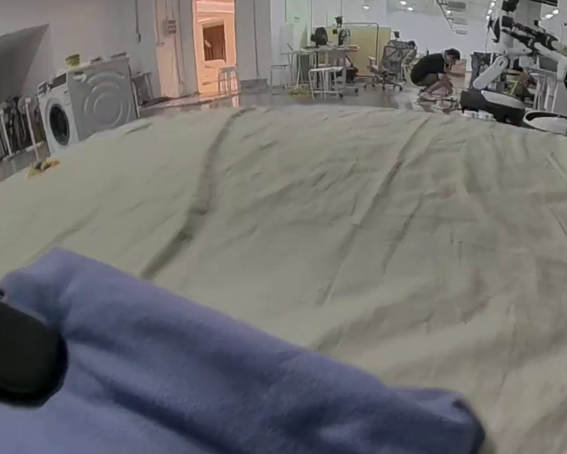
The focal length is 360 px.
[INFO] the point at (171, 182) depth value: 46 centimeters
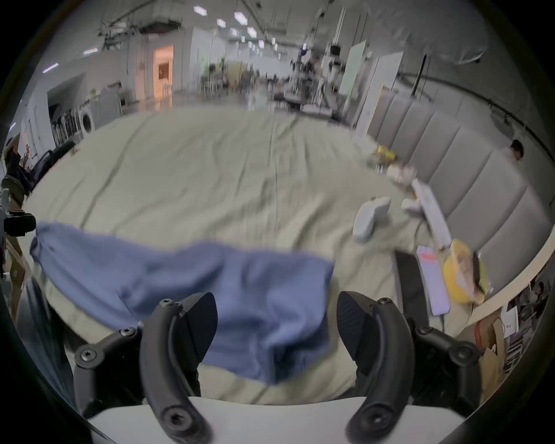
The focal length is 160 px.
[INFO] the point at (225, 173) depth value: 34 centimeters
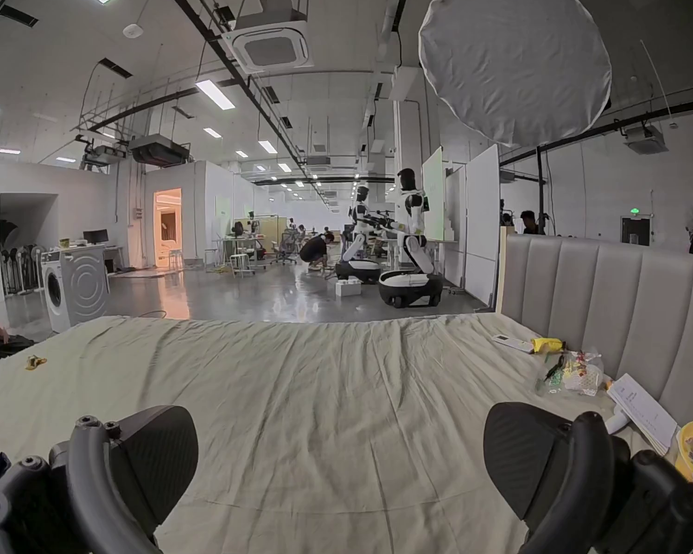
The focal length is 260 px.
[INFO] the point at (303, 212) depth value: 711 centimeters
